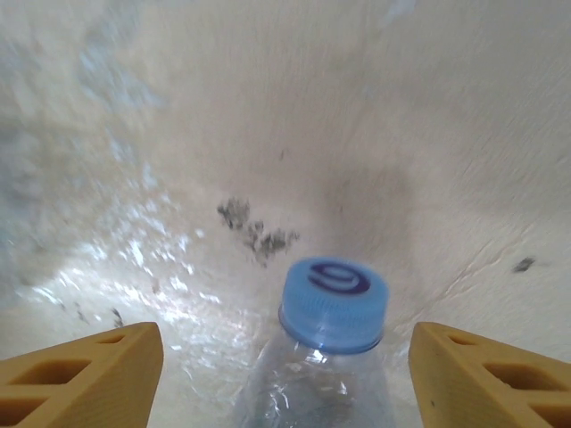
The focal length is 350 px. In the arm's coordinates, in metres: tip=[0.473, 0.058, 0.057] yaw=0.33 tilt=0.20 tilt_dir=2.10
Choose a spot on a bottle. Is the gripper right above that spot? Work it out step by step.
Bottle: at (316, 376)
Where the gripper would land: (291, 269)
Gap right in the image: about 0.011 m
Gap up in the image: about -0.048 m
Image right, in the arm's axes = (cos(yaw), sin(yaw)) = (cos(0.33), sin(0.33)) = (0.946, 0.324)
Image up, in the arm's axes = (-sin(yaw), cos(yaw)) = (-0.324, 0.946)
Move = gap right * image right + gap up * image up = 0.011 * (0.946, 0.324) + (-0.048) * (-0.324, 0.946) = (0.026, -0.042) m
New position = tip + move = (0.473, 0.058) + (0.026, -0.042) = (0.499, 0.016) m
Length of the move = sqrt(0.026^2 + (-0.042)^2) = 0.049 m
Lined up (within 0.02 m)? 0.049 >= 0.02, so no
